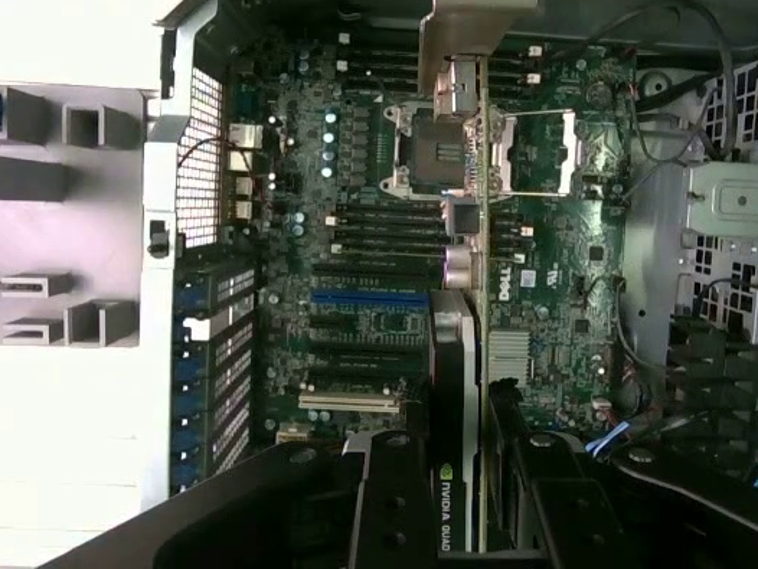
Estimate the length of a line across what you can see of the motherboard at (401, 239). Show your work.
Actual span ≈ 30.0 cm
Opposite edges: (238, 231), (621, 251)
Span in pixels = √((621 - 238)² + (251 - 231)²) = 384 px
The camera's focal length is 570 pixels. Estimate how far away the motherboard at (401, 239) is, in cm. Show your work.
Distance = focal length × actual span / span in pixels = 570 × 30.0 / 384 = 44.5 cm
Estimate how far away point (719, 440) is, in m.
0.377
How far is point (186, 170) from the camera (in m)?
0.340
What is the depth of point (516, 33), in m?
0.431
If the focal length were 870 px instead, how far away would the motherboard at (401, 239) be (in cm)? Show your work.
Distance = focal length × actual span / span in pixels = 870 × 30.0 / 384 = 68.0 cm
